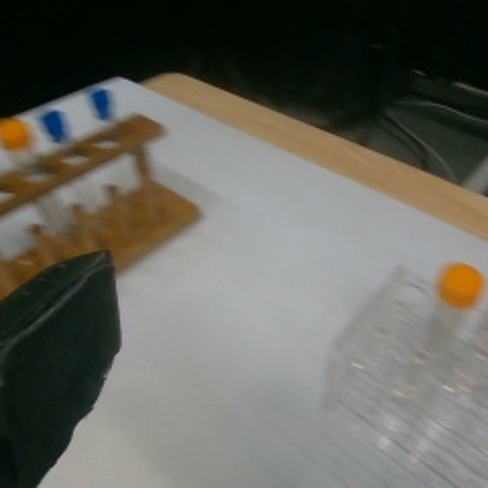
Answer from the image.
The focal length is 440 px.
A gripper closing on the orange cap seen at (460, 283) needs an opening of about 1.9 centimeters.
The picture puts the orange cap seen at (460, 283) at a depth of 20.5 centimeters.
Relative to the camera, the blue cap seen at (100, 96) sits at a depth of 32.5 centimeters.
